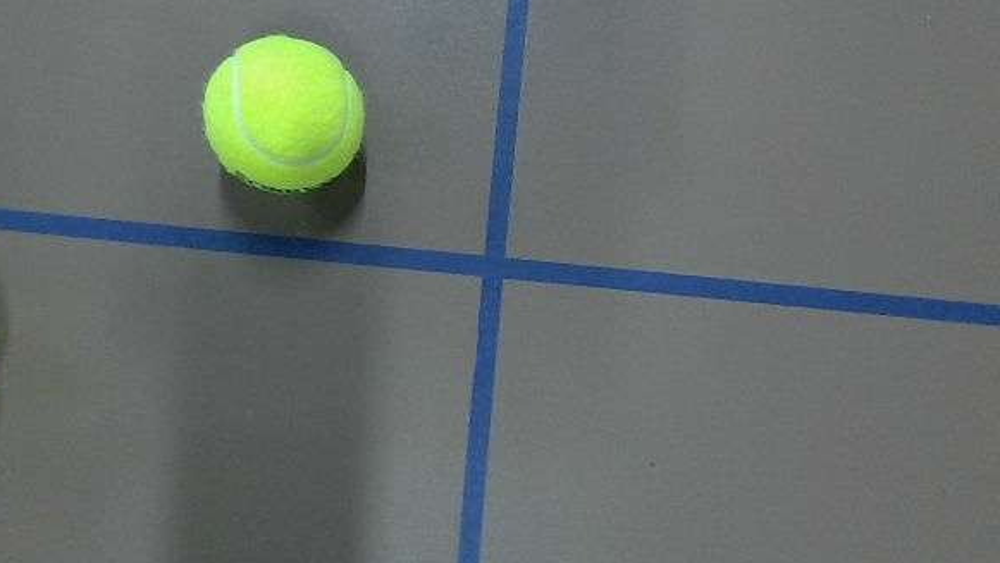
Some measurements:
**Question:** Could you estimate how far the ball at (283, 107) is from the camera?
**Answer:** roughly 32.1 cm

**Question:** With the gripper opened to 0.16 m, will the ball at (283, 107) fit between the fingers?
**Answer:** yep

